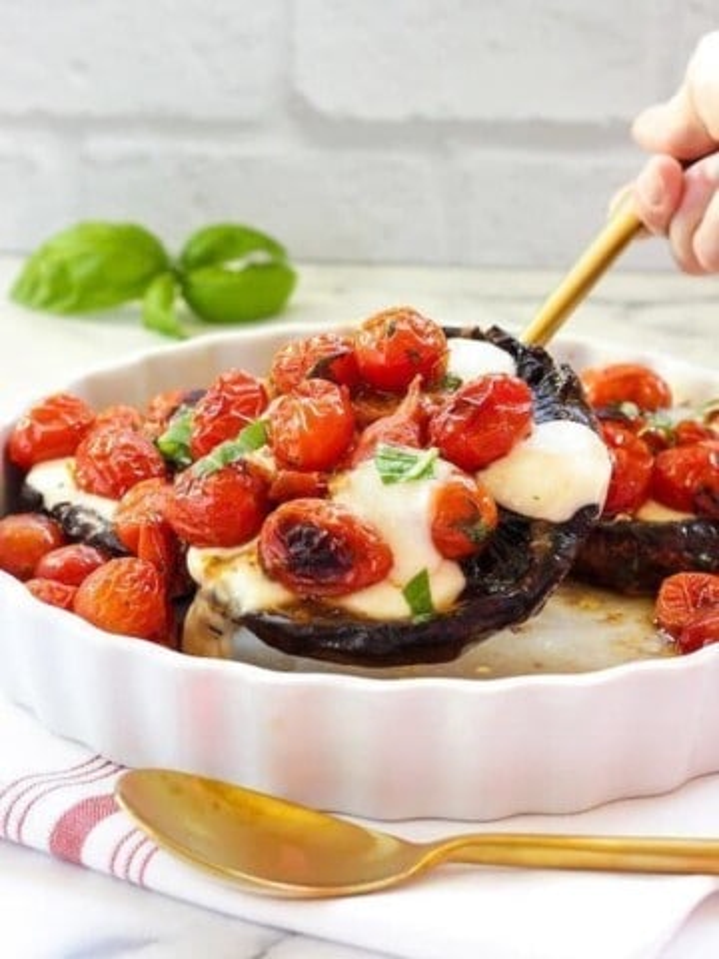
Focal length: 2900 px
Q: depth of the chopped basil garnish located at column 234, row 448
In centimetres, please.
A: around 70.0 centimetres
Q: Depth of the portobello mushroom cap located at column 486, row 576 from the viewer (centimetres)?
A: around 67.4 centimetres
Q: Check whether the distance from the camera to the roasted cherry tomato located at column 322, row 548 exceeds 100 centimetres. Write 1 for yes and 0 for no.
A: 0
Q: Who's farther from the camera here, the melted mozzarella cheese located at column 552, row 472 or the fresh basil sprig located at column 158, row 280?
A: the fresh basil sprig
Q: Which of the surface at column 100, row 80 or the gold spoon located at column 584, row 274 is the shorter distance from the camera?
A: the gold spoon located at column 584, row 274
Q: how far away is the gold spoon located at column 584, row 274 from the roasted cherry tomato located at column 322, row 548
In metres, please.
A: around 0.157 metres
